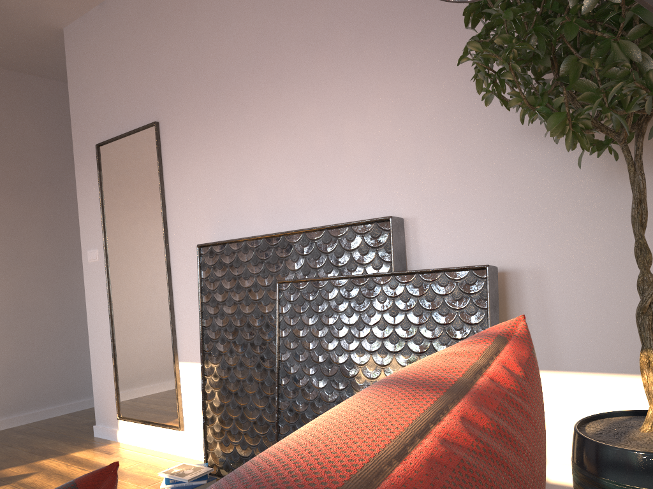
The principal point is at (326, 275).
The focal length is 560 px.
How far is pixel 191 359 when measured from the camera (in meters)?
3.30

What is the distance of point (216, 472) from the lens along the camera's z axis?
9.77 ft

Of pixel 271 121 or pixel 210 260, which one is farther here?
pixel 210 260

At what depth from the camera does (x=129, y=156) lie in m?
3.57

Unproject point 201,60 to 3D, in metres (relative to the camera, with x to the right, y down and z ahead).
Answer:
(-0.69, -1.18, 3.11)

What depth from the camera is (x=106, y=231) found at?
12.4 ft

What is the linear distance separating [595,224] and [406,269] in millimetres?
746

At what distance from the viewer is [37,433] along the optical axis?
13.9ft

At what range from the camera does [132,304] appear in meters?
3.63

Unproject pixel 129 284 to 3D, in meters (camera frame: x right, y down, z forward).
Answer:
(-1.27, 0.06, 3.64)

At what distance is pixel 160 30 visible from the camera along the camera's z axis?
3320 mm

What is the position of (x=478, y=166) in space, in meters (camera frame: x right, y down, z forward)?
(0.58, -0.42, 2.15)

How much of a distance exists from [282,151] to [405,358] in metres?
1.22

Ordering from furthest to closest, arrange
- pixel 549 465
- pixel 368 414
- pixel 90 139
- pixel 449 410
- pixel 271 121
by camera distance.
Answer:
pixel 90 139
pixel 271 121
pixel 549 465
pixel 449 410
pixel 368 414

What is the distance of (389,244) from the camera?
2.32 metres

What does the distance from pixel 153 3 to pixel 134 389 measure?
2387 mm

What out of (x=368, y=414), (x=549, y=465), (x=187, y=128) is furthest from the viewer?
(x=187, y=128)

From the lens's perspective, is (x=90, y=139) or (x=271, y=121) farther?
(x=90, y=139)

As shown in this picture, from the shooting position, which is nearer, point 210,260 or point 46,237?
point 210,260

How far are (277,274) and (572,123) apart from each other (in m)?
1.56

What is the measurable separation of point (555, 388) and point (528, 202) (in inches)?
26.6

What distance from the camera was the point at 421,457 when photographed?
273 mm

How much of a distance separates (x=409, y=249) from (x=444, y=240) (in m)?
0.16
